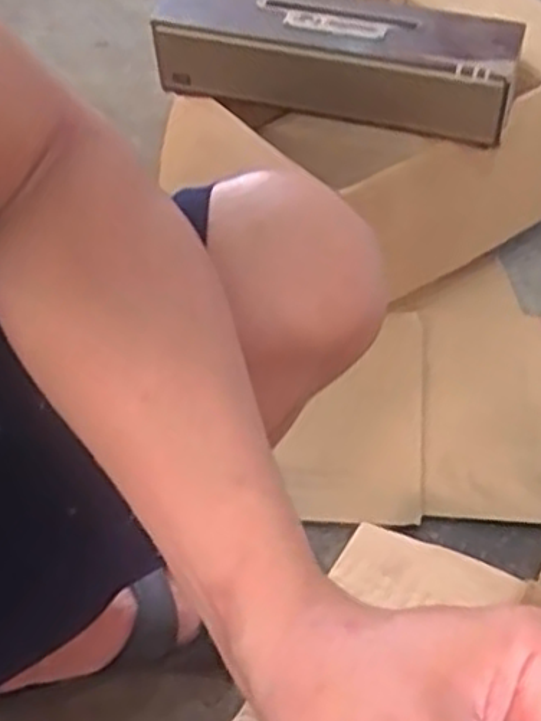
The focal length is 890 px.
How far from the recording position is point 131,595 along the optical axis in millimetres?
691

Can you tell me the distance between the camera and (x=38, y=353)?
38.7cm

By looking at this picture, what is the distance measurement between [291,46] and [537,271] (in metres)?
0.371

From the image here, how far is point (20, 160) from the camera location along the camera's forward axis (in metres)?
0.365

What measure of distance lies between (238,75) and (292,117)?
74mm

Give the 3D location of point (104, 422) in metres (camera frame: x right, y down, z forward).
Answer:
(-0.066, 0.025, 0.359)

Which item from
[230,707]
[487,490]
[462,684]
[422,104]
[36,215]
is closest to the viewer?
[462,684]

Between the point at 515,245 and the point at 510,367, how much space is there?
6.58 inches

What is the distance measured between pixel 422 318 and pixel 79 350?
0.641m

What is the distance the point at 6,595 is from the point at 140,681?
0.990ft

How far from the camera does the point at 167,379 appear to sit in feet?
1.128

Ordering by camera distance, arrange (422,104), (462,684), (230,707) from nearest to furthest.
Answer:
(462,684), (230,707), (422,104)

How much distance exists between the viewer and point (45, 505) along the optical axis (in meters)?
0.470

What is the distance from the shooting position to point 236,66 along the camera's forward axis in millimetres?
982

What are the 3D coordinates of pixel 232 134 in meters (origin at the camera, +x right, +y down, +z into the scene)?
(-0.042, -0.257, 1.032)

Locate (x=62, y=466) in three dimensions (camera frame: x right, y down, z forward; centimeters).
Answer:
(-10.8, 5.6, 46.8)

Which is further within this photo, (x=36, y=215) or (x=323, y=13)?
(x=323, y=13)

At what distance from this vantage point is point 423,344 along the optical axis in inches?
36.94

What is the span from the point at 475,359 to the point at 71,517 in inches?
21.93

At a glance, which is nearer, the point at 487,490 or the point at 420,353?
the point at 487,490

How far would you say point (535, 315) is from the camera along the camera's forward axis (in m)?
0.950

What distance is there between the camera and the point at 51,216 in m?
0.366

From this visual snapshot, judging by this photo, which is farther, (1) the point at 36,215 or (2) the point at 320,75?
(2) the point at 320,75
